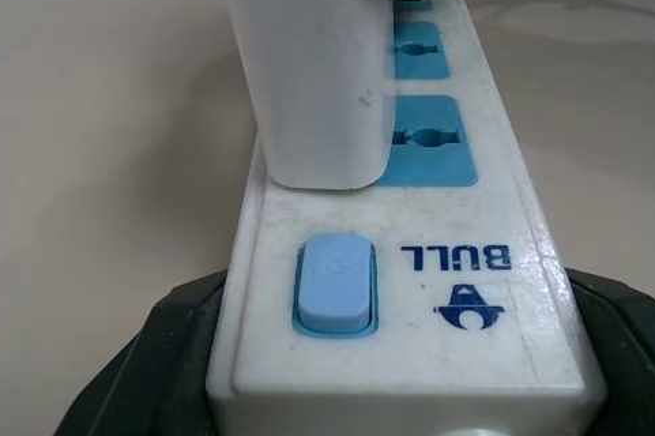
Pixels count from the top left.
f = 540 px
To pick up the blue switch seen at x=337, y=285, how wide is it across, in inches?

approx. 0.5 in

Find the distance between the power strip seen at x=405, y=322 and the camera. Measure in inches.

approx. 3.2 in

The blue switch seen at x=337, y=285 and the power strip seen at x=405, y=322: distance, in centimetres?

approx. 1.2 cm

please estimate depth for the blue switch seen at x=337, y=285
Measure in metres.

approx. 0.082 m

